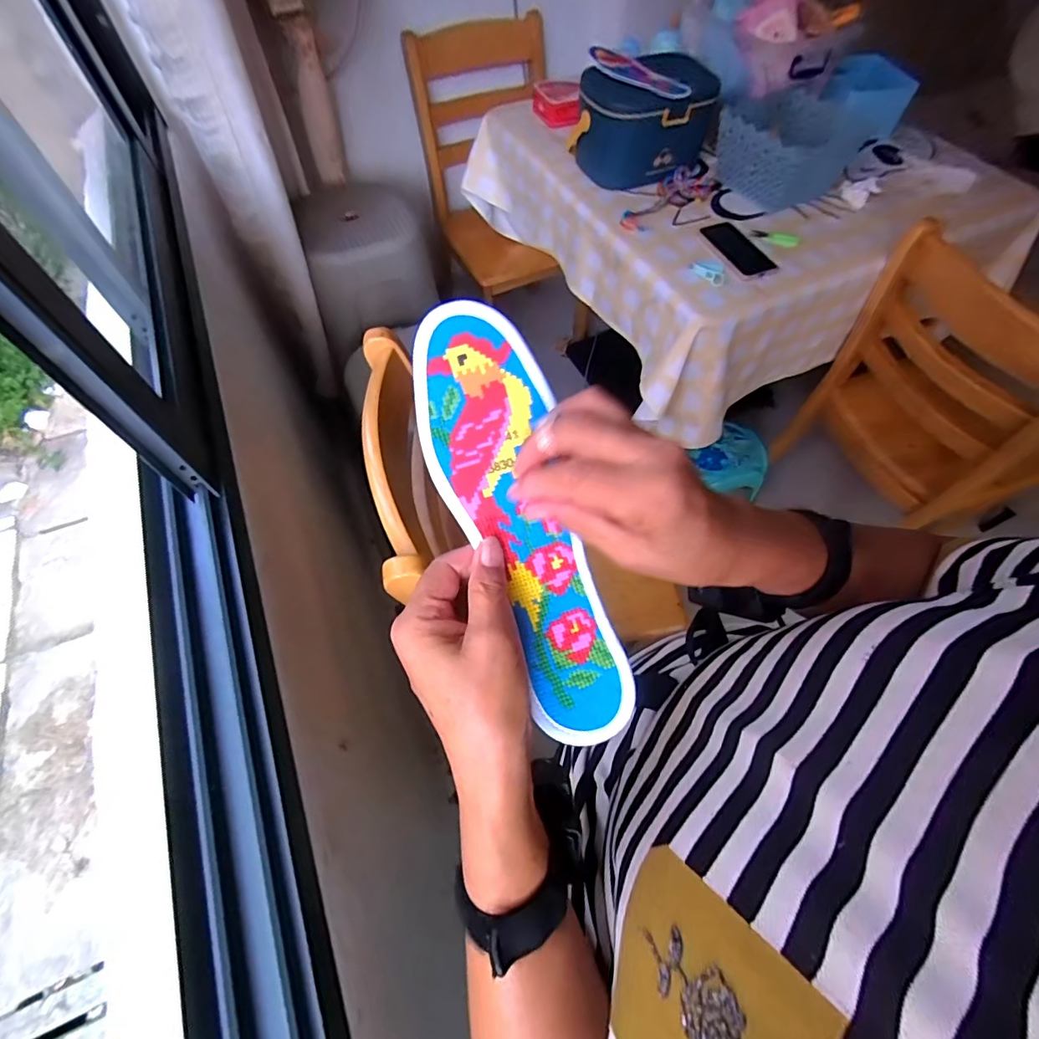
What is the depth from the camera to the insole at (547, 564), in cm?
26.7
